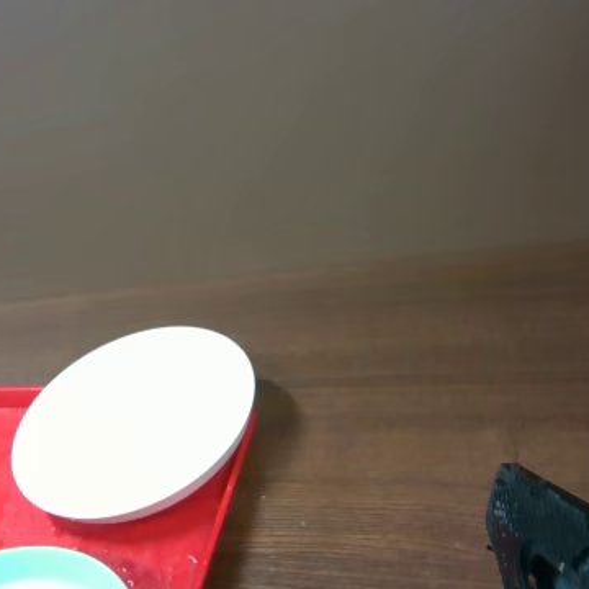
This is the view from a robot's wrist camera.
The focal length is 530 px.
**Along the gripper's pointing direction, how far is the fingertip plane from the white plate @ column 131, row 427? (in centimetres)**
Roughly 26 centimetres

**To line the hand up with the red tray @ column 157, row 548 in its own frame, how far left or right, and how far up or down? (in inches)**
2 inches to the left; 8 inches down

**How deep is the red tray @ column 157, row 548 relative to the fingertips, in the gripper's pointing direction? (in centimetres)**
Roughly 15 centimetres

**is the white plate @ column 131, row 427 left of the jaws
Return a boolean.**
True

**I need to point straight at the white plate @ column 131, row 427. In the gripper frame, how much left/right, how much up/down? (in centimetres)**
8 centimetres to the left; 19 centimetres down

